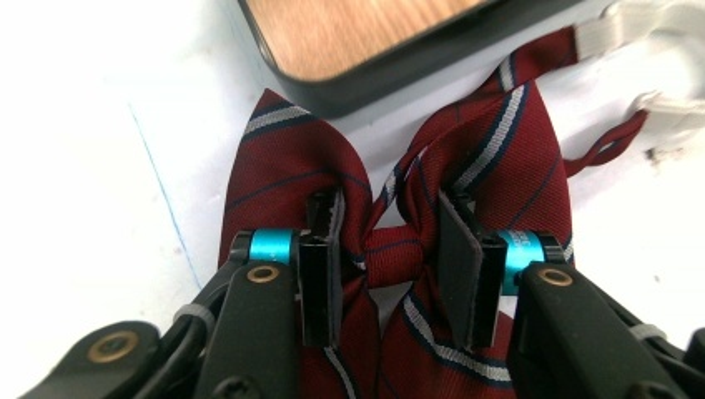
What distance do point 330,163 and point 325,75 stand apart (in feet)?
0.111

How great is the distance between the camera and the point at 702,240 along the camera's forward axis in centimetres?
12.4

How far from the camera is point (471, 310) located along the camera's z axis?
0.240 ft

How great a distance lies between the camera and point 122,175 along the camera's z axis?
145 millimetres

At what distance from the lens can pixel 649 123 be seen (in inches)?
5.21

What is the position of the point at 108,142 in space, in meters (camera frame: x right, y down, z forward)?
(-0.101, -0.024, 0.148)

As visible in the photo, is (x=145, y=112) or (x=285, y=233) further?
(x=145, y=112)

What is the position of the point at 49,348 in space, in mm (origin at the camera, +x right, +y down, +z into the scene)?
(-114, 56, 134)

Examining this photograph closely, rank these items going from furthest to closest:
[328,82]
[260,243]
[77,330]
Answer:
1. [77,330]
2. [328,82]
3. [260,243]

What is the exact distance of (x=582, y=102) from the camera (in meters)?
0.136

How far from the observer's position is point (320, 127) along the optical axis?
92mm

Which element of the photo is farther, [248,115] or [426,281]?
[248,115]

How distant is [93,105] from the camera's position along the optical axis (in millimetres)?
152

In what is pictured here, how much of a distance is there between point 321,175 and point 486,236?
4.5cm

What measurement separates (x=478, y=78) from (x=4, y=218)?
0.649 ft

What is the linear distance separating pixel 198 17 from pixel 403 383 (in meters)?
0.162

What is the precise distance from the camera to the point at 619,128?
0.131 m

